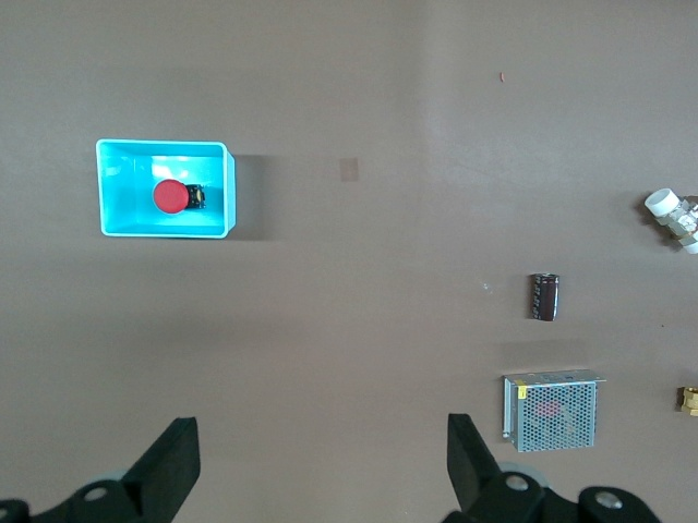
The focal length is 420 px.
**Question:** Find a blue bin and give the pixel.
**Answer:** column 110, row 223

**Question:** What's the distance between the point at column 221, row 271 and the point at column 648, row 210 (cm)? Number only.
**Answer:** 58.7

